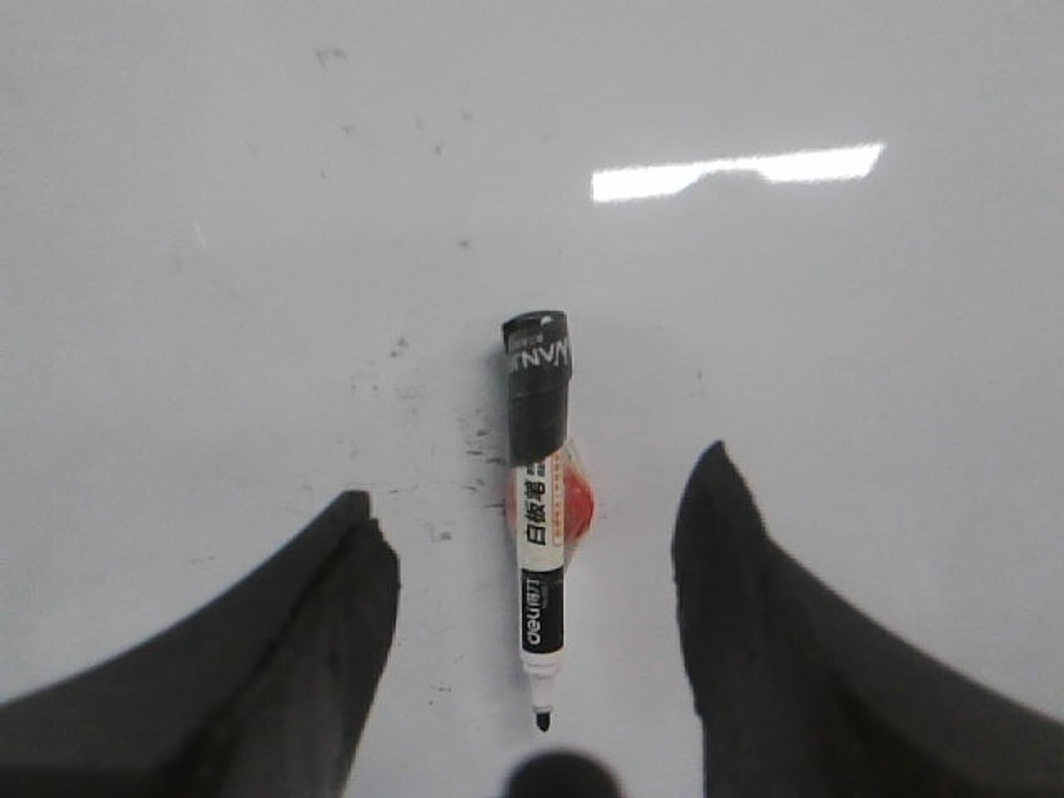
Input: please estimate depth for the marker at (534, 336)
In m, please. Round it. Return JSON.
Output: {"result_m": 0.27}
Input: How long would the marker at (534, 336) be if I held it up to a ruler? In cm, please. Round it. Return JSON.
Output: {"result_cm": 15}
